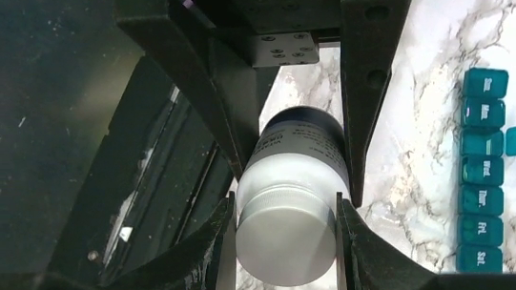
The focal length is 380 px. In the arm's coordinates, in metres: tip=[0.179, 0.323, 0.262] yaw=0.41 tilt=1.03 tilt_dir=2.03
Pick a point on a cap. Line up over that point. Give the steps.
Cap: at (286, 244)
Going straight down, the gripper lands at: (290, 208)
Offset right in the picture ≈ -0.001 m
Offset up in the picture ≈ -0.014 m
Picture right, in the arm's axes = (cos(yaw), sin(yaw)) = (cos(0.41), sin(0.41)) = (0.917, 0.399)
Picture up, in the arm's axes = (-sin(yaw), cos(yaw)) = (-0.399, 0.917)
Move = offset right · picture right + offset up · picture up = -0.001 · (0.917, 0.399) + (-0.014) · (-0.399, 0.917) = (0.005, -0.013) m
Goal = tip + move = (0.179, 0.323) + (0.005, -0.013) = (0.184, 0.310) m
Distance to move = √(0.005² + (-0.013)²) = 0.014 m
Already lined up (within 0.02 m)? 0.014 < 0.02, so yes
